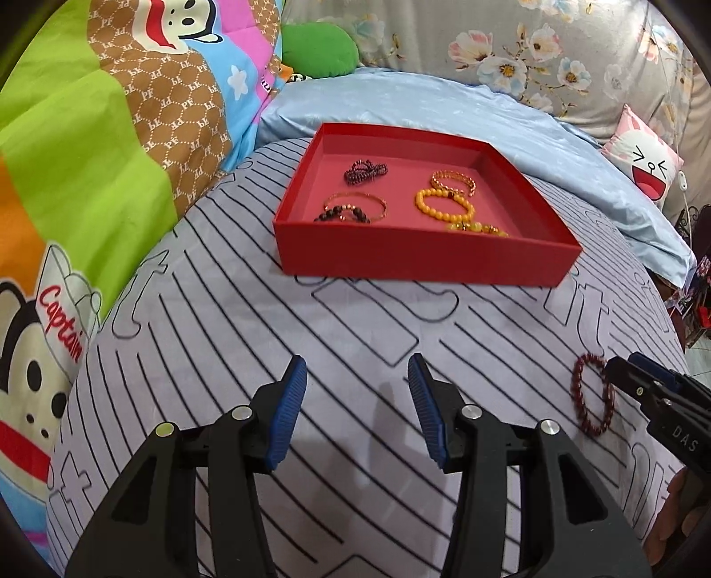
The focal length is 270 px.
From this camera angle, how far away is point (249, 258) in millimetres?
207

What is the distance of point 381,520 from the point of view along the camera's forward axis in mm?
99

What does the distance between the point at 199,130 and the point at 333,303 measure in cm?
26.4

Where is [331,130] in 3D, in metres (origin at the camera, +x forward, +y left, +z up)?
(0.320, 0.031, 0.211)

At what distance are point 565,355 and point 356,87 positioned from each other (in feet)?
2.439

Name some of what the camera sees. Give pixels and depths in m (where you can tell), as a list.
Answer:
- dark red bead bracelet [593, 395]
- cartoon quilt [89, 156]
- red tray [422, 257]: 0.179 m
- light blue pillow [445, 102]: 0.563 m
- bunny cushion [644, 165]

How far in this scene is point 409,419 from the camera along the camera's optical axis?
0.448ft

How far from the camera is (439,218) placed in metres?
0.252

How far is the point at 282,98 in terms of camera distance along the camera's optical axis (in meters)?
0.467

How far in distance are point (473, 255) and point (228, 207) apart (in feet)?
0.772

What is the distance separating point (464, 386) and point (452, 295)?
6.9 centimetres

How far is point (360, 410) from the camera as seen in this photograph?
13.9 centimetres

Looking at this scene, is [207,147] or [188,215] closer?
[188,215]

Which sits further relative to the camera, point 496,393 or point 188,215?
point 188,215

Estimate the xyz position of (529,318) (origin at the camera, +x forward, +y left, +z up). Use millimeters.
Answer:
(182, -136, -23)

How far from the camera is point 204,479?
10.4 centimetres

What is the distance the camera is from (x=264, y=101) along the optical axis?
0.405 m

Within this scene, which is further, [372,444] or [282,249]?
[282,249]
